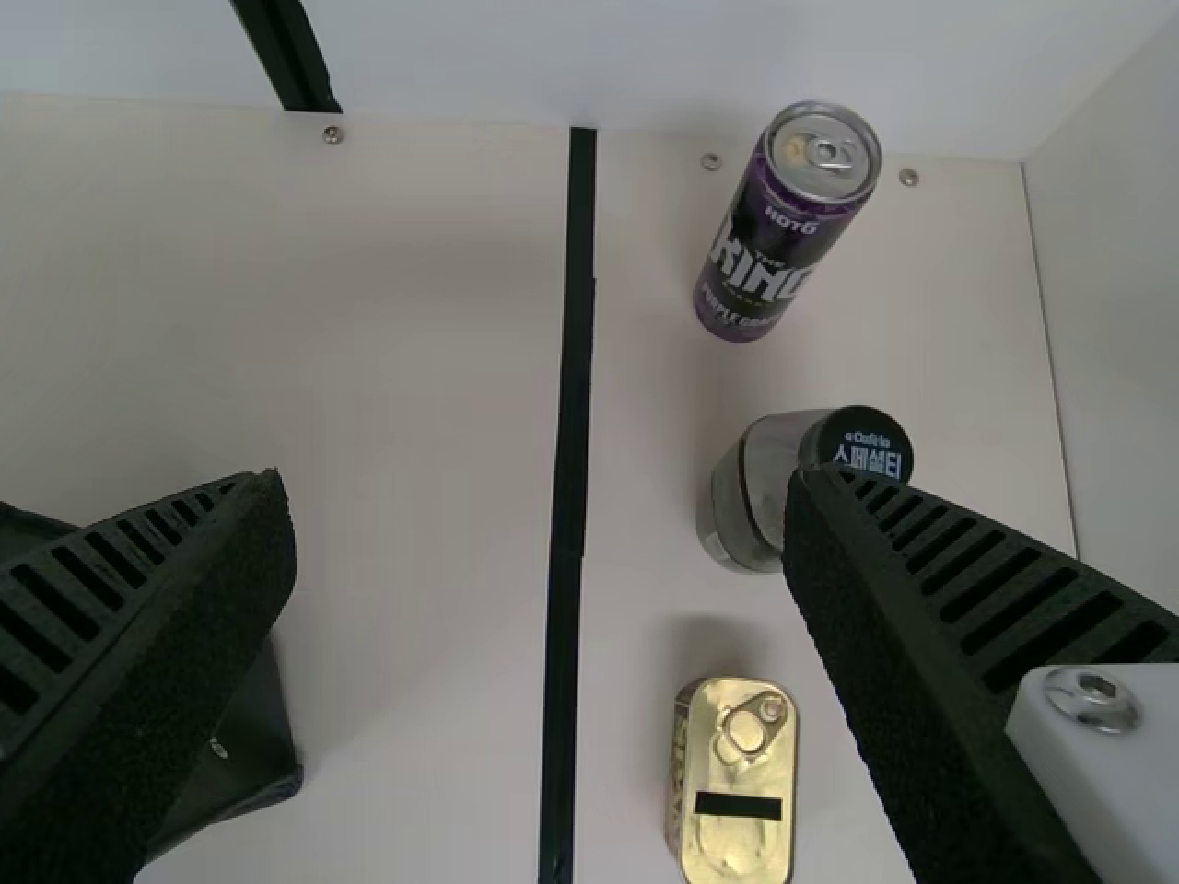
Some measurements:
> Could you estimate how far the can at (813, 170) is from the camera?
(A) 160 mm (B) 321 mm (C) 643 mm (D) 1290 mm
(B) 321 mm
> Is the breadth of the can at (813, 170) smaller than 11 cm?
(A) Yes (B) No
(A) Yes
